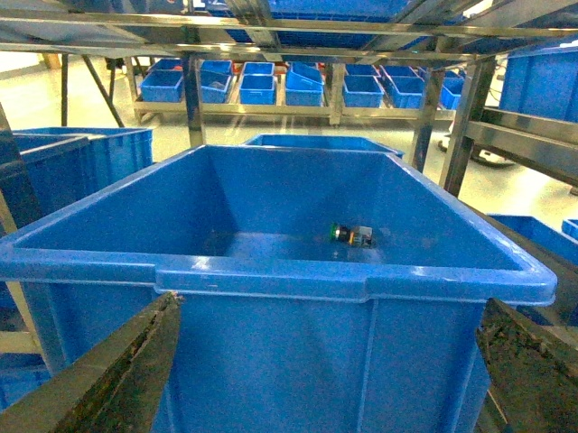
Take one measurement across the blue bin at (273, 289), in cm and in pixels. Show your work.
Actual size: about 32.5 cm
Endpoints: (23, 289), (554, 289)
Size in the image = 554 - 23 = 531 px
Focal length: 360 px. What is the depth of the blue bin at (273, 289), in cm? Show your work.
Depth = focal length * actual size / size in the image = 360 * 32.5 / 531 = 22.0 cm
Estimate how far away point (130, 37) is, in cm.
67.7
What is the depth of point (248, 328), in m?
0.230
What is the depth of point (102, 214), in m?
0.335
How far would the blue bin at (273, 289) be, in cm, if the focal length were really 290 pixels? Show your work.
Depth = focal length * actual size / size in the image = 290 * 32.5 / 531 = 17.7 cm
